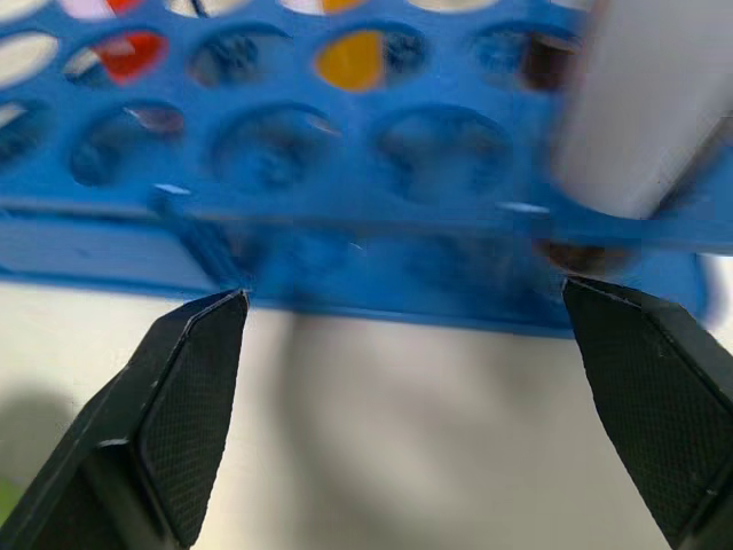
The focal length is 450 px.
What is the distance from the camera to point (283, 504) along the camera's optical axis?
0.107 m

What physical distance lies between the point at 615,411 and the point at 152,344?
3.13 inches

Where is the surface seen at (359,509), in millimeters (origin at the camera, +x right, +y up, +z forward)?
(0, -56, 106)

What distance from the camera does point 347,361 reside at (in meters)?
0.124

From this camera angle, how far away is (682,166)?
0.228 ft

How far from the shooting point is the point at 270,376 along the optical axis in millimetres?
123

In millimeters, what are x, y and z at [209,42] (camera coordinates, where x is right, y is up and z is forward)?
(-43, 65, 129)

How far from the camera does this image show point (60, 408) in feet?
0.408

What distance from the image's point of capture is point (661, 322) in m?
0.070

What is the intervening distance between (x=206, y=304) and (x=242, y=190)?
0.028 metres

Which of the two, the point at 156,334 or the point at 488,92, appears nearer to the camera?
the point at 156,334

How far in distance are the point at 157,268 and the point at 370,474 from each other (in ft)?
0.268

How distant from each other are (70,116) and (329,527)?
0.122 metres

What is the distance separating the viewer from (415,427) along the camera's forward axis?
0.372 ft

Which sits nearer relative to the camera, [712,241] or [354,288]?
[712,241]

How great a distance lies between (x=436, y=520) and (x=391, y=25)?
4.90 inches

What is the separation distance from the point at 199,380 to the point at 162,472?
0.016 meters

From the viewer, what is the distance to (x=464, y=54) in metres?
0.111

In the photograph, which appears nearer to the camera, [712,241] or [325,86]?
[712,241]

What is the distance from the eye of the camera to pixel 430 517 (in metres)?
0.103

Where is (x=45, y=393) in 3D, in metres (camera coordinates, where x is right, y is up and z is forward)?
(-0.088, -0.035, 0.126)
